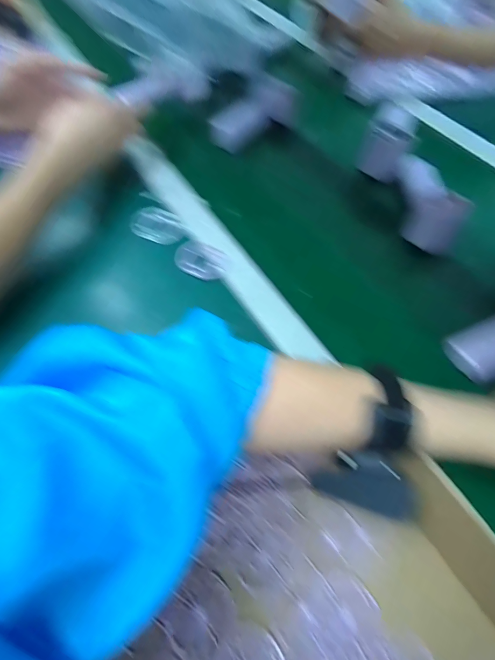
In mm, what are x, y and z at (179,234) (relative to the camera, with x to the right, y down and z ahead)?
(-95, -133, 440)

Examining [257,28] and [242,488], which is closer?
[242,488]

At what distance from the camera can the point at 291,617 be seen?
0.246 metres

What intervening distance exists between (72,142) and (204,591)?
51.0 centimetres

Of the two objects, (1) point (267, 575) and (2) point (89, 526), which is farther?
(1) point (267, 575)

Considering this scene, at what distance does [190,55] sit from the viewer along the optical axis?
78.9cm

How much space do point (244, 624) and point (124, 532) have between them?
0.598 ft

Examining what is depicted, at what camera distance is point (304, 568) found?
0.261 metres

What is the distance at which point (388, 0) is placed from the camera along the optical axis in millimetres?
495

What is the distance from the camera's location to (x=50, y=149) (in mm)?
378

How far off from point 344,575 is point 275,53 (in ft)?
2.813

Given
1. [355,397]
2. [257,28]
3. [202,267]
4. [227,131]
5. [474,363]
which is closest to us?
[355,397]

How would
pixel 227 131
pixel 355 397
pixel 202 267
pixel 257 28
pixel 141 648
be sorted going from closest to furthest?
pixel 355 397, pixel 141 648, pixel 202 267, pixel 227 131, pixel 257 28

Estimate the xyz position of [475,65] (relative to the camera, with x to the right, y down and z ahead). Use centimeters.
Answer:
(43.4, -50.3, 59.9)

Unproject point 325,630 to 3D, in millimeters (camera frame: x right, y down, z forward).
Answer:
(59, 229, 240)

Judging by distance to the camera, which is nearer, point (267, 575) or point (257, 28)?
point (267, 575)

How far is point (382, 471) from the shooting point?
0.717 ft

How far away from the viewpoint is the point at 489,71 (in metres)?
0.595

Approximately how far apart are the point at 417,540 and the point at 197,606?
19.3 cm

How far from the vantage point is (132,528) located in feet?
0.465

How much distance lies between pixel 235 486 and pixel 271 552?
59 mm

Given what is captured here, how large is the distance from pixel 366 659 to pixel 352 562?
2.26 inches

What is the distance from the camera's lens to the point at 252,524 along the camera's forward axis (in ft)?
0.898
